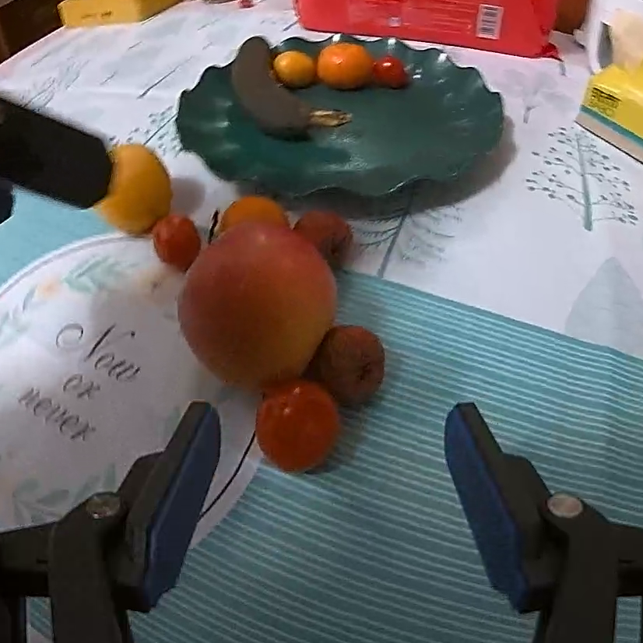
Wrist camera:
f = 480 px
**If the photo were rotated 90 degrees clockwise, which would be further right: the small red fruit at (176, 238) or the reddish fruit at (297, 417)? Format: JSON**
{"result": "the small red fruit"}

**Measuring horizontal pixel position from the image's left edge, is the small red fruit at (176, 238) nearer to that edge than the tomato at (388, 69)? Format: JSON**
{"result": "yes"}

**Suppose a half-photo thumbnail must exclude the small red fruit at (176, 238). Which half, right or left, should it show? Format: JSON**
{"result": "right"}

